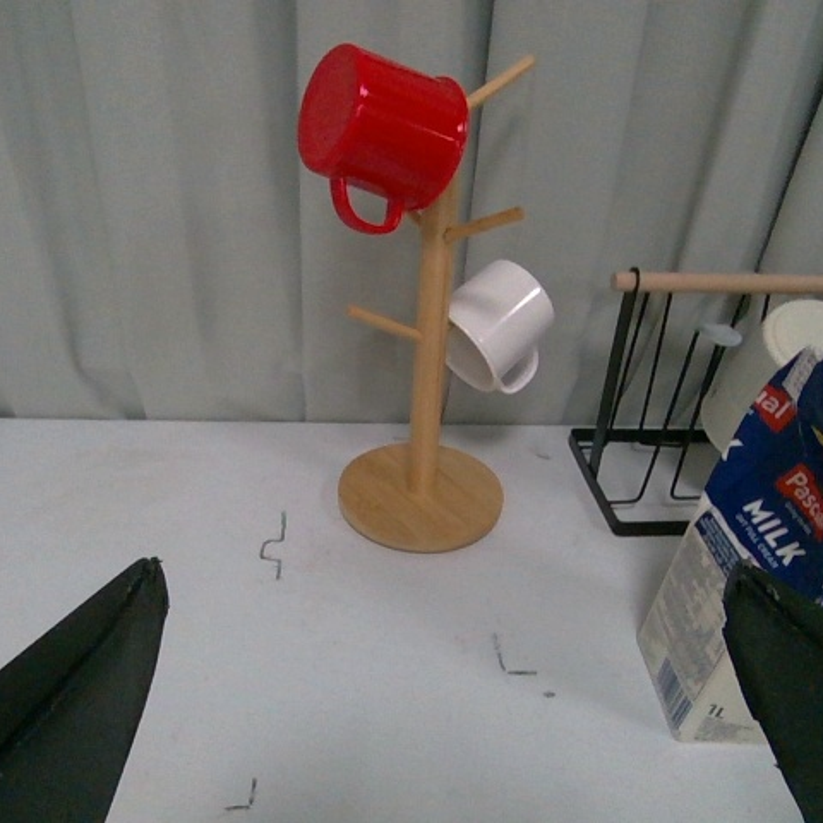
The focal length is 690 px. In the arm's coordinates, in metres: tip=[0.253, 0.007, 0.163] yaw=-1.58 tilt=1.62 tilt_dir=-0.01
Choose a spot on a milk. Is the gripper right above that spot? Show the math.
Milk: at (782, 549)
Going straight down, the gripper lands: below the image
Gap right in the image: about 0.188 m
Gap up in the image: about 0.170 m
Image right, in the arm's axes = (cos(yaw), sin(yaw)) = (cos(-1.58), sin(-1.58)) = (-0.009, -1.000)
Image up, in the arm's axes = (-sin(yaw), cos(yaw)) = (1.000, -0.009)
Move = gap right * image right + gap up * image up = 0.188 * (-0.009, -1.000) + 0.170 * (1.000, -0.009) = (0.168, -0.190) m
New position = tip + move = (0.253, 0.007) + (0.168, -0.190) = (0.421, -0.183) m
Distance to move = sqrt(0.168^2 + (-0.190)^2) = 0.254 m
Lined up (within 0.02 m)? 0.254 >= 0.02, so no
